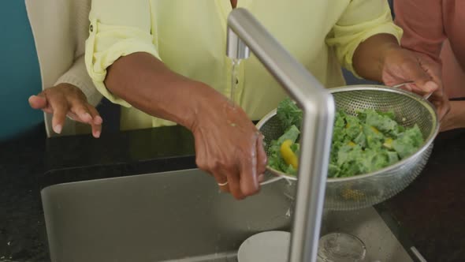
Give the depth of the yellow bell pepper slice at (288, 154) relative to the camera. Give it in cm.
About 120 cm.
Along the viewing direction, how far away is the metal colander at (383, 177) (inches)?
45 in from the camera.
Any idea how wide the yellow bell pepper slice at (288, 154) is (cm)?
Best guess: 2 cm.
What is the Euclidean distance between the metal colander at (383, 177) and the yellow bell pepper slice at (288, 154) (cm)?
Best guess: 15 cm.
